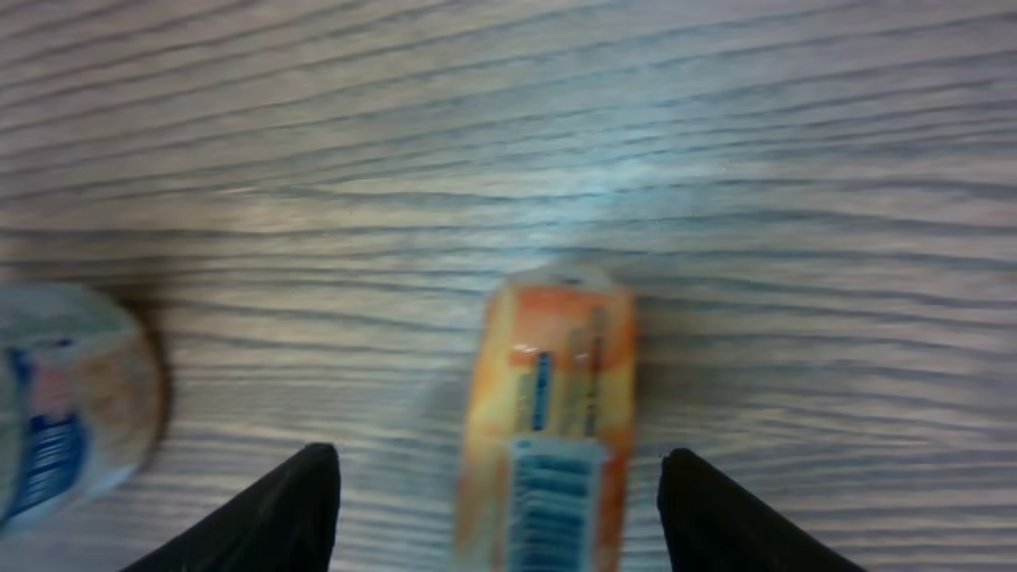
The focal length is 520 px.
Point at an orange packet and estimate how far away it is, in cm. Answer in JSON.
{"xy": [549, 413], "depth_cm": 8.2}
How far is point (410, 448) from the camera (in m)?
0.143
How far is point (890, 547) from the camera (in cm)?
12.3
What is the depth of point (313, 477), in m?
0.083
